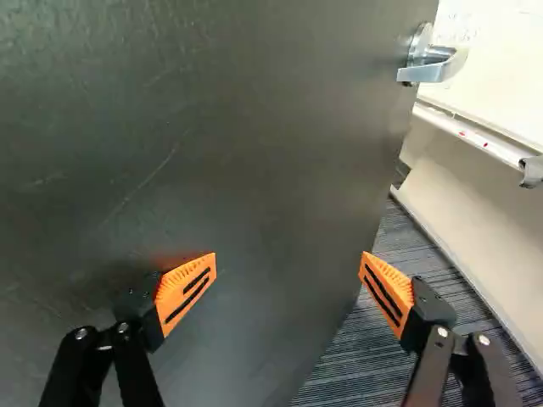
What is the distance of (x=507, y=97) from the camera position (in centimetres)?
63.6

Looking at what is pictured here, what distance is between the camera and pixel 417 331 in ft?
0.36

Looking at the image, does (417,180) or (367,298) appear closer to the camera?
(367,298)

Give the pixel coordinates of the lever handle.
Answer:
[433,64]

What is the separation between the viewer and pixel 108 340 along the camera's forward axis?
10.1 cm

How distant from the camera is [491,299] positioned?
2.948ft

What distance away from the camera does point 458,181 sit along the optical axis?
1.03m

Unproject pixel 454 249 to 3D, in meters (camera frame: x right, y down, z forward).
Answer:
(0.949, 0.204, 1.079)

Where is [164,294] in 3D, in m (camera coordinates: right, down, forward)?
(-0.072, 0.052, 0.125)

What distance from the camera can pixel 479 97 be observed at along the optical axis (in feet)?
2.39

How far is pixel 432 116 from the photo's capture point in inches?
36.54

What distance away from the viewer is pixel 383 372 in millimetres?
797

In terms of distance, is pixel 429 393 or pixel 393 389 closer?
pixel 429 393

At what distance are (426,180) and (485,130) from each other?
21.57 inches

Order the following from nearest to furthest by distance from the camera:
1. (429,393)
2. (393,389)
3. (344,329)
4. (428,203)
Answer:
(429,393)
(393,389)
(344,329)
(428,203)

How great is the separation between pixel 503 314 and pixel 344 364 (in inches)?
29.03

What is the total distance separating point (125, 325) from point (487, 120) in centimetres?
111.5
